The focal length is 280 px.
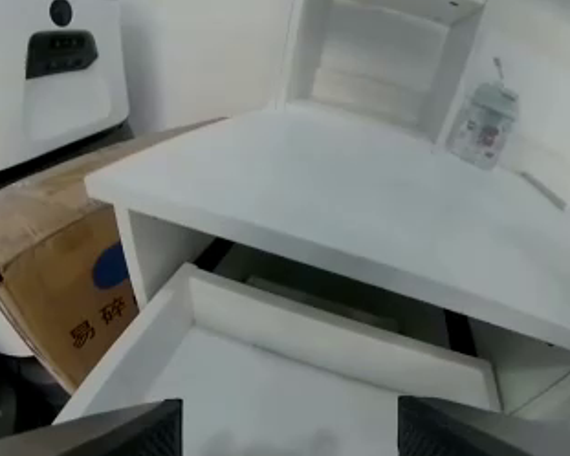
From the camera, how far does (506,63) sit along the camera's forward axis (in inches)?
19.03

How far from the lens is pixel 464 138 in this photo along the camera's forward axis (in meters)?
0.450

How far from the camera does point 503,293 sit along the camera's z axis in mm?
137

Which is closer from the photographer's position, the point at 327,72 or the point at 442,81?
the point at 442,81

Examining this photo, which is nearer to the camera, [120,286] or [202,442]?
[202,442]

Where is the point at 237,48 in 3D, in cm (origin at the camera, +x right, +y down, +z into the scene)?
(-11.7, -44.8, 63.9)

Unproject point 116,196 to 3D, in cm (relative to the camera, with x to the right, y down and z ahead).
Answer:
(-10.9, -2.3, 16.6)

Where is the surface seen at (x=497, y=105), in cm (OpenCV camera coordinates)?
(35.5, -22.2, 39.2)

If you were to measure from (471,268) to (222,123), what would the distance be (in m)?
0.289

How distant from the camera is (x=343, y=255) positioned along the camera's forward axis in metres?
0.143

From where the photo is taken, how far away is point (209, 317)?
29.0cm

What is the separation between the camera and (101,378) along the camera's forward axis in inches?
6.34

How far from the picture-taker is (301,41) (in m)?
0.421

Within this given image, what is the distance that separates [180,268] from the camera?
0.895ft

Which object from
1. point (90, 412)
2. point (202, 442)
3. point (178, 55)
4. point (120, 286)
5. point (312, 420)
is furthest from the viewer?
point (178, 55)

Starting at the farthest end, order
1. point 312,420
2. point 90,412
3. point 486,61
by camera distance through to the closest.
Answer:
1. point 486,61
2. point 312,420
3. point 90,412

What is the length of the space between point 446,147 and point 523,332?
1.456 ft

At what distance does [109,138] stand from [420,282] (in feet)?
2.223

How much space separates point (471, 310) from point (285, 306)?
0.167m

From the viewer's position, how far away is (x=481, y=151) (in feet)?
1.434

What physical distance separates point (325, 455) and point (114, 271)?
1.078ft

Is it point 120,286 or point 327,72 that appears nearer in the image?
point 120,286

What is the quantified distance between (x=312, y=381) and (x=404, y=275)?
0.653 feet
